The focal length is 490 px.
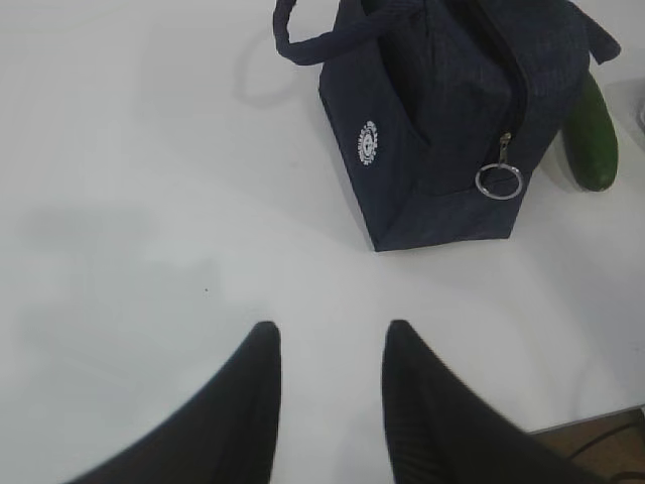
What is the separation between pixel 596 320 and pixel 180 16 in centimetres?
50.5

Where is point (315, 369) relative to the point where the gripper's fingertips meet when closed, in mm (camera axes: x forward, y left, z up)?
(219, 7, -66)

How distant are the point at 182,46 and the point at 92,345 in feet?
1.076

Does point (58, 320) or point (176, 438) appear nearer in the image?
point (176, 438)

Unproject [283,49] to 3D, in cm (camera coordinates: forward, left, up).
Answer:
(33.8, 2.6, 12.0)

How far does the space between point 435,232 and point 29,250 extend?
1.001 feet

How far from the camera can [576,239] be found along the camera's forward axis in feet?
1.367

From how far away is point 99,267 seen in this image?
0.371 meters

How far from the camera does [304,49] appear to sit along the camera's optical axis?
32.5 centimetres

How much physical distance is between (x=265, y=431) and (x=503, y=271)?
33.5cm

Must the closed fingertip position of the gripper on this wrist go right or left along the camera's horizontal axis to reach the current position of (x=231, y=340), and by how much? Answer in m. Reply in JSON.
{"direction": "left", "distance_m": 0.066}

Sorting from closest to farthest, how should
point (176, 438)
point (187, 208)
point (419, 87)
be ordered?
1. point (176, 438)
2. point (419, 87)
3. point (187, 208)

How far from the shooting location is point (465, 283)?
38.5 centimetres

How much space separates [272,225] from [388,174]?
108 millimetres

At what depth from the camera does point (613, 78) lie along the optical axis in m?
0.542

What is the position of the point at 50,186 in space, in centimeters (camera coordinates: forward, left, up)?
(41.0, 22.3, 3.3)

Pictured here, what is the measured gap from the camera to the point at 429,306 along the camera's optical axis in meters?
0.372

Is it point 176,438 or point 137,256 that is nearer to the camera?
point 176,438

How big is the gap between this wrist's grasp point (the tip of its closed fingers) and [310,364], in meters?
0.229

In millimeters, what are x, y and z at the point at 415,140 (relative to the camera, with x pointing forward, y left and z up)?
(312, -59, 54)

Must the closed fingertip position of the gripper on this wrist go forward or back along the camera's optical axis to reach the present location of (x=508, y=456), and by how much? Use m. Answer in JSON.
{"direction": "back", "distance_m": 0.054}

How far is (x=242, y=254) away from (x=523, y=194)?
0.701 feet

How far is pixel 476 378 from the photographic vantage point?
1.127ft

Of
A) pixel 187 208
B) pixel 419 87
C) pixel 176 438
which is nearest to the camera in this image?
pixel 176 438

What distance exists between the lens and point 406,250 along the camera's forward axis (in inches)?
15.71

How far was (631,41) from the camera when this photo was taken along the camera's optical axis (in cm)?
58.5

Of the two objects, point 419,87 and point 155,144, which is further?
point 155,144
